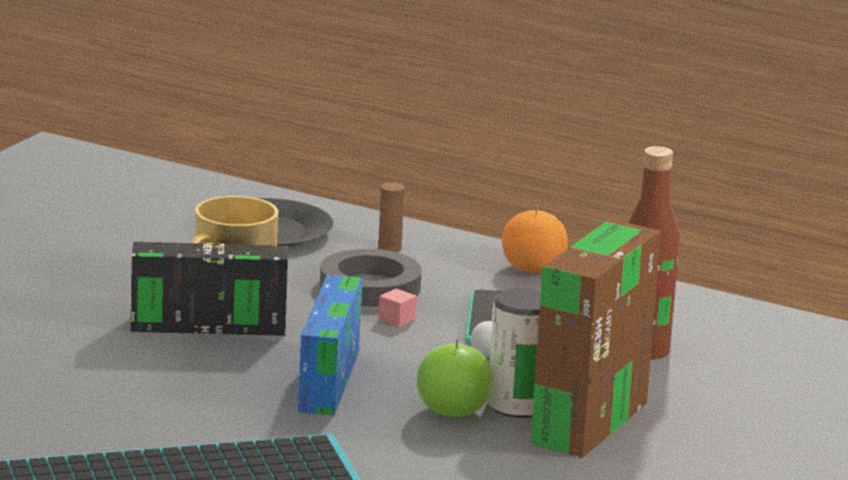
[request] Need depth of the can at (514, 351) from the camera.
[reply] The can at (514, 351) sits about 319cm away.
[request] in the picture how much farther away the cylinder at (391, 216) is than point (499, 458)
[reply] The gap is 49cm.
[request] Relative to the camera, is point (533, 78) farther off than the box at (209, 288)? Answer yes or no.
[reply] Yes.
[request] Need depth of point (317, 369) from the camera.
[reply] The depth is 318cm.
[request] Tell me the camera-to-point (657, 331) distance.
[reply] It's 336cm away.
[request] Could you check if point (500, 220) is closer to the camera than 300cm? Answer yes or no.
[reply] No.
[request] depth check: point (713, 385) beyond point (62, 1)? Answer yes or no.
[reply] No.
